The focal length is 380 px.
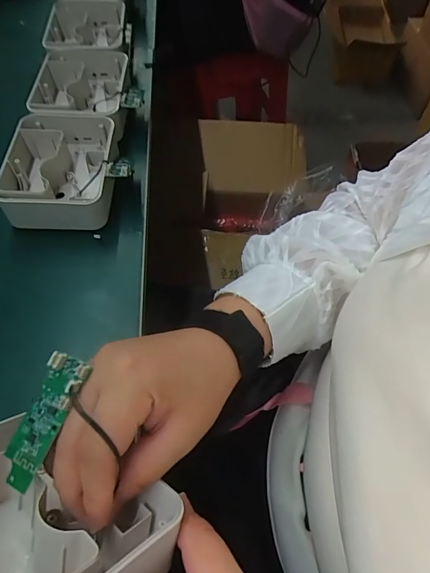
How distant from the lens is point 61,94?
0.49 metres

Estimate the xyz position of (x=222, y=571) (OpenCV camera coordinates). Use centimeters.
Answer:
(0.4, 14.3, 19.4)

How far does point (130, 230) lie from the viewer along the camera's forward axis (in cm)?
38.9

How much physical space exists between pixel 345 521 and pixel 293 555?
10.1 cm

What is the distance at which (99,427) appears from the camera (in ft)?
0.63

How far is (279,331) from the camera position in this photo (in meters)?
0.28

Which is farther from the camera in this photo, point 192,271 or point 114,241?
point 192,271

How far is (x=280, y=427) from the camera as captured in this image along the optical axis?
363mm

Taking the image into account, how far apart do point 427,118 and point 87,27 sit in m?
1.38

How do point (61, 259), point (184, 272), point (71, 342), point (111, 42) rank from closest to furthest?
1. point (71, 342)
2. point (61, 259)
3. point (111, 42)
4. point (184, 272)

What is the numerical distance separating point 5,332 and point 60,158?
18.2 centimetres

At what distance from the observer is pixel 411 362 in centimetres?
20.2

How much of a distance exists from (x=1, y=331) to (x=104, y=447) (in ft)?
0.62

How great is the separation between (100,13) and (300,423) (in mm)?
606

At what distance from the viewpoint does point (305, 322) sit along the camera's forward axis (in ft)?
0.99

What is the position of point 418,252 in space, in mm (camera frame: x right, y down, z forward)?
(123, -21, 232)

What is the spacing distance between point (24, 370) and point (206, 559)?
0.20m

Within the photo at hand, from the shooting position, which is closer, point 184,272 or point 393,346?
point 393,346

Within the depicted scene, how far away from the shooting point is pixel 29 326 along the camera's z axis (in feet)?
1.09

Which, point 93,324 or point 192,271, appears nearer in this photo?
point 93,324

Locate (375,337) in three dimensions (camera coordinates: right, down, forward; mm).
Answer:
(94, 30, 225)

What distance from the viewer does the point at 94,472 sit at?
191 mm

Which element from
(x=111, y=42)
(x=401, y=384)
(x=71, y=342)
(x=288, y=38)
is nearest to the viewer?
(x=401, y=384)
